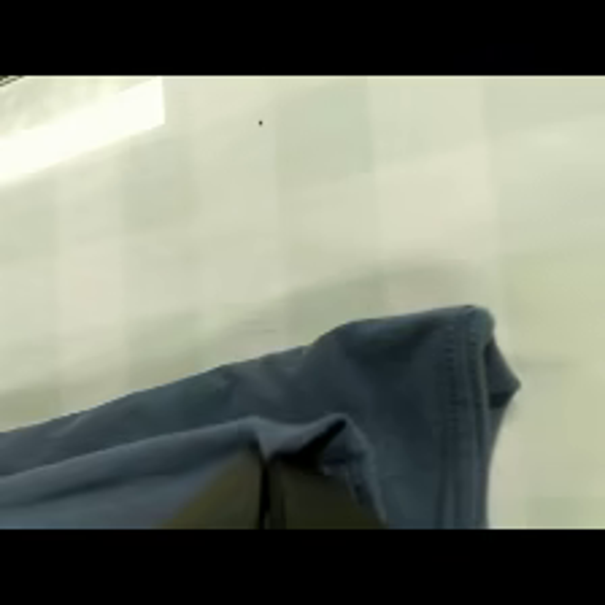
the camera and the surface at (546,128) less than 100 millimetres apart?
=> no
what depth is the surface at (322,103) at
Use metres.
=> about 0.225 metres
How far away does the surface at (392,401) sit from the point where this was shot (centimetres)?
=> about 19.8 centimetres
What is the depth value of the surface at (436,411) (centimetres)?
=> about 19.0 centimetres
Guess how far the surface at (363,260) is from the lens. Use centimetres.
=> about 21.5 centimetres
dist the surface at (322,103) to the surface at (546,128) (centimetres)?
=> about 7.7 centimetres
